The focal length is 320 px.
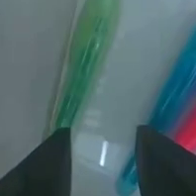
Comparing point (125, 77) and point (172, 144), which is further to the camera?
point (125, 77)

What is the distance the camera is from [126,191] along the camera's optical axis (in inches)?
6.25

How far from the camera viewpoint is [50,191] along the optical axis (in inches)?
2.51

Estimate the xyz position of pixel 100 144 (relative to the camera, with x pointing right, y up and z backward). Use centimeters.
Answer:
(0.1, -2.3, -15.8)

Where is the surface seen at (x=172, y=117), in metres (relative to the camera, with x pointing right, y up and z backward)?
(0.032, -0.008, -0.141)

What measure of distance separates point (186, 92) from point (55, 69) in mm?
60

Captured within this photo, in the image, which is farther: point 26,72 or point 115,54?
point 115,54

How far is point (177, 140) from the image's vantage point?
0.14 meters

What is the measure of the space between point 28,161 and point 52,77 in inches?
3.01

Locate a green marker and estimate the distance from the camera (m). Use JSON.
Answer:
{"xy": [82, 62], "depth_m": 0.153}

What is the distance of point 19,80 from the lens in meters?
0.12

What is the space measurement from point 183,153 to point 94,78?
0.08 metres

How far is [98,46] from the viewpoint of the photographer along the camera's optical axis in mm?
150

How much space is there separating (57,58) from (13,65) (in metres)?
0.04

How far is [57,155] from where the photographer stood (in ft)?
0.27

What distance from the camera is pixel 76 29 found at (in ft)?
0.50

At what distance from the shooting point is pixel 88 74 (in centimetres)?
15.4
